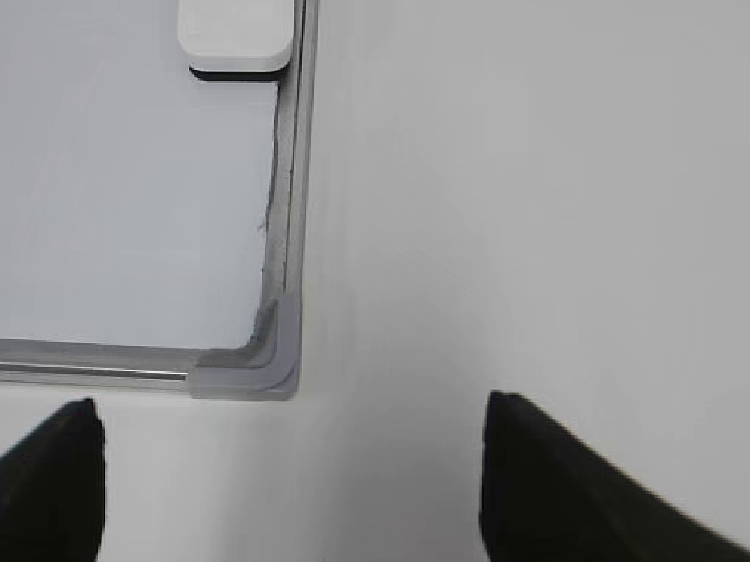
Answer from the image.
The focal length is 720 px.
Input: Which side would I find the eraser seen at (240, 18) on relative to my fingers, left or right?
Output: left
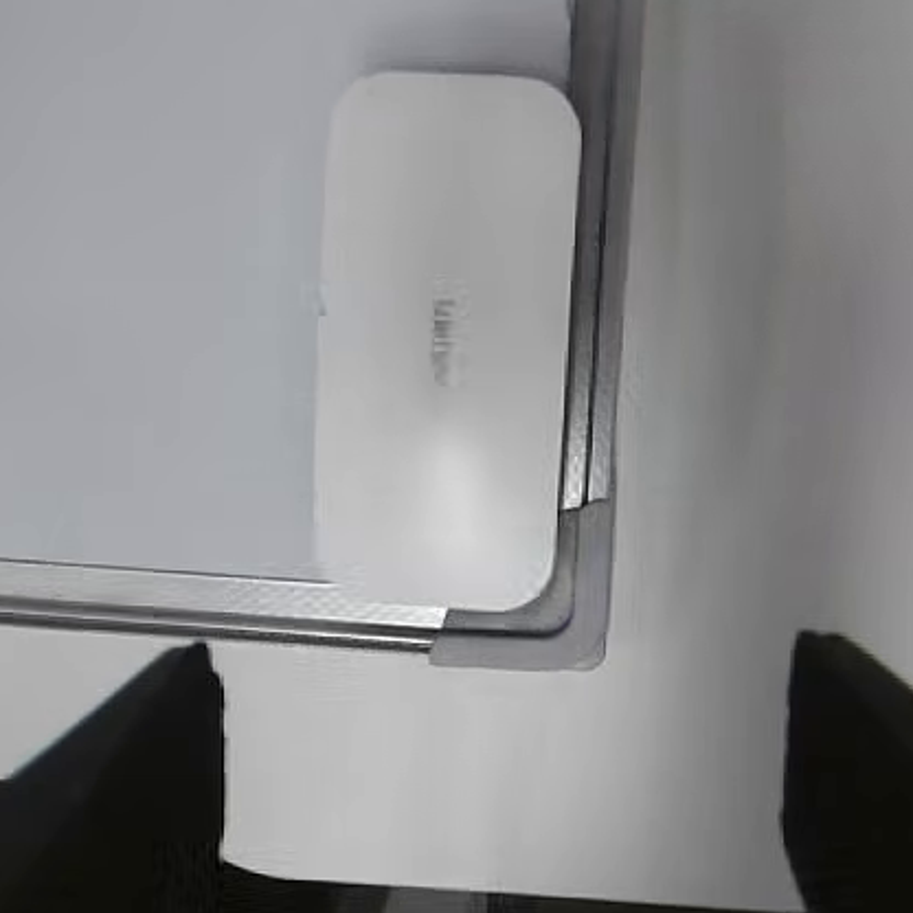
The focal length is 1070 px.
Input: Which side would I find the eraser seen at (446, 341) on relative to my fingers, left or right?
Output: left
